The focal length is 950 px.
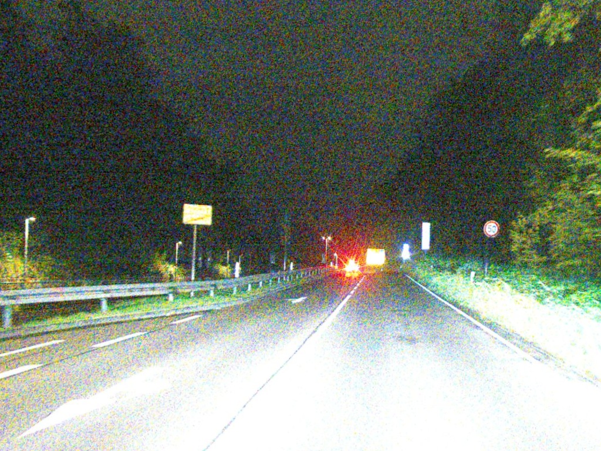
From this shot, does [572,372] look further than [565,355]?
No

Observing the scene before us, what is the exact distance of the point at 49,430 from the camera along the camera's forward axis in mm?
8595

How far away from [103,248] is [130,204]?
8107 millimetres

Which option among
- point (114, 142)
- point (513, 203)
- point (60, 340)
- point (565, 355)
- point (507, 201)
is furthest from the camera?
point (114, 142)

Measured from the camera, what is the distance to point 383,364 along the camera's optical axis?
537 inches

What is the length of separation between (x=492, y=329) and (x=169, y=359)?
8111 millimetres

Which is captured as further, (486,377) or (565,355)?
(565,355)

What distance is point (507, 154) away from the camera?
3944 cm

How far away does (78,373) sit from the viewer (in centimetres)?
1314

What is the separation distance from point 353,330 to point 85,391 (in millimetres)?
9706

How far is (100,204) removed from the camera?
70.8 m

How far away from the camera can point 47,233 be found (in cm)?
5677

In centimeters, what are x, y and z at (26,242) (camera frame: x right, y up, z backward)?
(-1526, -92, -5518)

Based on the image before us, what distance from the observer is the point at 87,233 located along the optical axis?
2460 inches

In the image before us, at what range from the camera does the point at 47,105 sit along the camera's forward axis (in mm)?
81992

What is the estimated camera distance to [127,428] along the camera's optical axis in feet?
28.6

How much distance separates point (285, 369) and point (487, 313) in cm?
1222

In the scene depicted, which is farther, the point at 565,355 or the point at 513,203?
the point at 513,203

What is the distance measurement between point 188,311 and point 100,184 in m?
41.7

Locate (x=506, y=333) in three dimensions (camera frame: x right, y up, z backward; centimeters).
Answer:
(427, -213, -1931)

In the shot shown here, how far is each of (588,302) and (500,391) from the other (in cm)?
692

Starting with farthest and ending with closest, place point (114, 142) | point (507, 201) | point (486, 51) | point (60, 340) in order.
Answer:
point (114, 142), point (486, 51), point (507, 201), point (60, 340)

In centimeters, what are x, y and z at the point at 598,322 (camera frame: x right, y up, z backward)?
(476, -148, -1470)
